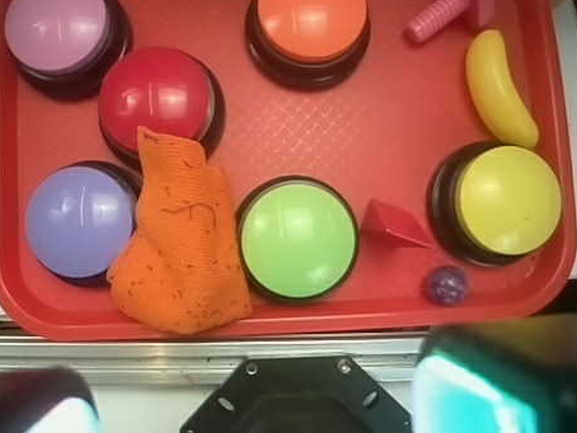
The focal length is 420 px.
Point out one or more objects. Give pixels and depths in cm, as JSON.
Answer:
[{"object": "orange cloth", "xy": [179, 239], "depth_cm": 23.2}, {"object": "red tray", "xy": [381, 109], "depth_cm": 30.8}, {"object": "orange button", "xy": [310, 13], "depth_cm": 27.2}]

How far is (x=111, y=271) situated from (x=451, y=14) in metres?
0.293

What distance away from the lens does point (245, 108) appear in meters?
0.299

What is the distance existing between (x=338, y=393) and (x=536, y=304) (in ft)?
0.508

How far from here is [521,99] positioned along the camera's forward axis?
0.319 meters

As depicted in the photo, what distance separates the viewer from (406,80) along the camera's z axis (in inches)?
12.30

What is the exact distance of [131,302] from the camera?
0.810ft

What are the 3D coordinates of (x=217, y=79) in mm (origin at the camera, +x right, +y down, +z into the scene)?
(-50, -97, 299)

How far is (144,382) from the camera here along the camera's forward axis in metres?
0.272

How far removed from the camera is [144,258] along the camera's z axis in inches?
9.75

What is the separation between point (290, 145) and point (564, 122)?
20.0 centimetres

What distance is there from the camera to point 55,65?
258 millimetres

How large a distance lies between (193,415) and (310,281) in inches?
4.65

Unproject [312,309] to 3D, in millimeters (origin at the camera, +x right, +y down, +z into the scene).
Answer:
(16, 62, 281)

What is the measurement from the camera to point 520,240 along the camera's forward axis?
281 millimetres
